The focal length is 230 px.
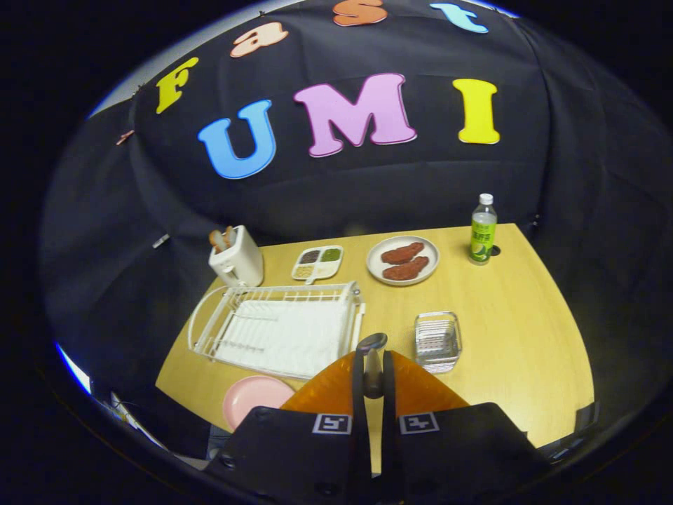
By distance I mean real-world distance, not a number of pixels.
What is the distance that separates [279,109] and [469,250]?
31.11 inches

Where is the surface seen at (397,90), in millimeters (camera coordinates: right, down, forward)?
(152, -573, 516)

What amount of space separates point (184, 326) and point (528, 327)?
98.2 centimetres

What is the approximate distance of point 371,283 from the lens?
59.7 centimetres

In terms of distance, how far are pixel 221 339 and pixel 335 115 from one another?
0.813m

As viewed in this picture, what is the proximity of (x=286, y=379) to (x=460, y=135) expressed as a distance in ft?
3.014

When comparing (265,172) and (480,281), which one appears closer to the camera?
(480,281)

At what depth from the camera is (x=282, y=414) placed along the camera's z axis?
0.063m

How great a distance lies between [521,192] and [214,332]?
121.1cm

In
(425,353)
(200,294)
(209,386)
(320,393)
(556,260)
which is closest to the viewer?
(320,393)

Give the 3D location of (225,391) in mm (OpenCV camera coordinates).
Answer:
(-278, 355, 389)

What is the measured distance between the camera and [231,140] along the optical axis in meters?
0.674

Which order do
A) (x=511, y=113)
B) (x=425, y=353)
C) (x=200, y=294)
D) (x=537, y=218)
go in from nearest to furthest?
(x=425, y=353), (x=511, y=113), (x=537, y=218), (x=200, y=294)

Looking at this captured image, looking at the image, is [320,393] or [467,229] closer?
[320,393]

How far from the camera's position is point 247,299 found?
649mm

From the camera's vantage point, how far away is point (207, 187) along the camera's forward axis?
2.653 ft

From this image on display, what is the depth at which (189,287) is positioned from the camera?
97.3 centimetres

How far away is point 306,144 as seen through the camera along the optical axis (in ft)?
2.216

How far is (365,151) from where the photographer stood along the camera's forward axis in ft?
2.216

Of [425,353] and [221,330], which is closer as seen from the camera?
[425,353]

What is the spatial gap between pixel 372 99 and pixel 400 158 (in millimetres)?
250

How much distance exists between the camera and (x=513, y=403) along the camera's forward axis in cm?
21.4

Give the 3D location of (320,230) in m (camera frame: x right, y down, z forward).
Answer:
(-0.064, -0.099, 0.897)
